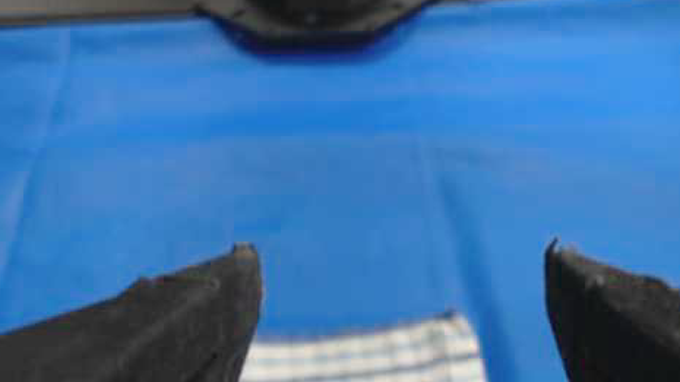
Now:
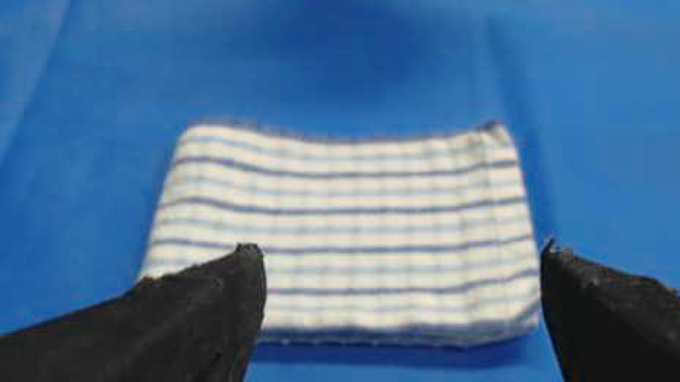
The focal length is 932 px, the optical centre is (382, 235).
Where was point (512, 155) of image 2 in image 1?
[472, 346]
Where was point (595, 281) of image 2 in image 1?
on the gripper
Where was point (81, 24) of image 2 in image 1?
[39, 215]
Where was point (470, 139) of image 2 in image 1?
[430, 330]
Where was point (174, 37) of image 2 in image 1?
[133, 223]
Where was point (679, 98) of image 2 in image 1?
[635, 257]
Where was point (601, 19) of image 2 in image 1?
[555, 169]
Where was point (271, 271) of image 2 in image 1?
out of view
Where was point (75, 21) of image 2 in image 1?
[33, 211]
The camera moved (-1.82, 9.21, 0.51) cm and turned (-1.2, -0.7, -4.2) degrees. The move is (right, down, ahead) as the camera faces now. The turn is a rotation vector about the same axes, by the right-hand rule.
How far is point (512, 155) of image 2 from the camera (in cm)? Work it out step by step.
Same point in image 1: (472, 346)
Lens distortion: small
Without the rotation = (472, 346) rotated by (1.2, 0.7, 4.2) degrees = (476, 333)
Shift in y = 333 − 155 = 178 px
Pixels from centre = 333 − 235 = 98 px
Depth = (focal length × move down − pixels from centre × move ahead) ÷ shift = (932 × 9.21 − 98 × 0.51) ÷ 178 = (8583.72 − 49.98) ÷ 178 = 8533.74 ÷ 178 = 47.9 cm
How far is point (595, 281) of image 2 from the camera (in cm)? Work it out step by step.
Same point in image 1: it moves with the camera, so can't triangulate
Estimated depth ≈ 13.9 cm
